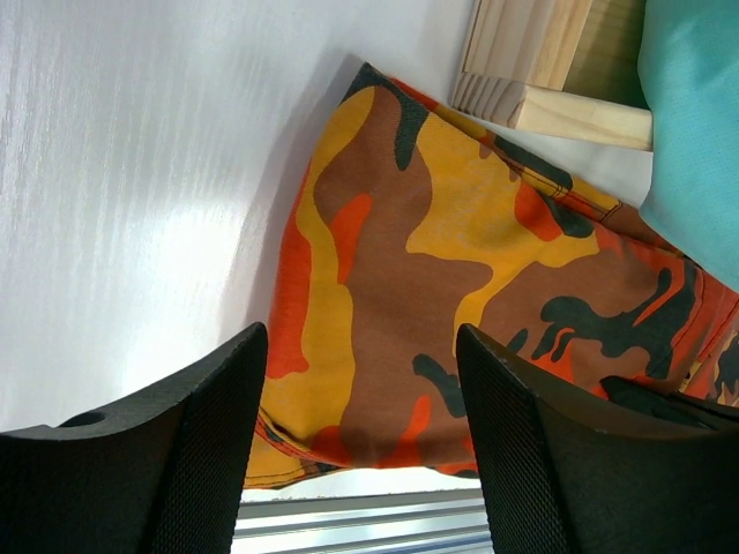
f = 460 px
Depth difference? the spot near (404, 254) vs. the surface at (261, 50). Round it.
0.05 metres
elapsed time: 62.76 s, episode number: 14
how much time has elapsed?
62.76 seconds have elapsed.
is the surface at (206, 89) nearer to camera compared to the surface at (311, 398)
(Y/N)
Y
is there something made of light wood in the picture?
yes, there's a light wooden piece near the top right.
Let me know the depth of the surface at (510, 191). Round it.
0.23 metres
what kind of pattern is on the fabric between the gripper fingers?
a camouflage pattern
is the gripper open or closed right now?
it's open, with a gap between the two black fingers.
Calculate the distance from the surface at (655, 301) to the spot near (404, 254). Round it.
0.20 metres
